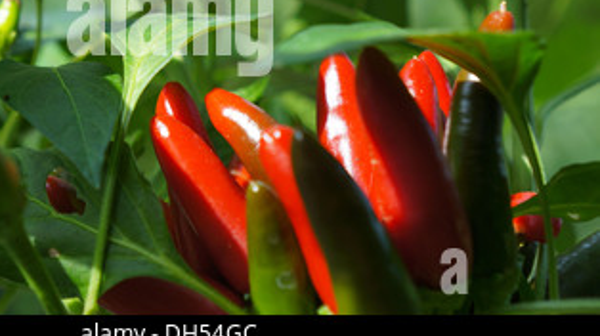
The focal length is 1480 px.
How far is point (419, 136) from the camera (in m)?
0.313
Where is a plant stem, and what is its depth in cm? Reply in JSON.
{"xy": [104, 224], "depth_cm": 32.5}
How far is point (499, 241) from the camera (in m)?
0.316
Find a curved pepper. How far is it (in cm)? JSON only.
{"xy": [411, 172], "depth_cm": 31.1}
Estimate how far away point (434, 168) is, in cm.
31.1
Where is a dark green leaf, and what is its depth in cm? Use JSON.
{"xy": [453, 46], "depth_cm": 30.9}
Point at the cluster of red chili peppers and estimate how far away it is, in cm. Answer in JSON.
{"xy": [362, 146], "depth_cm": 33.1}
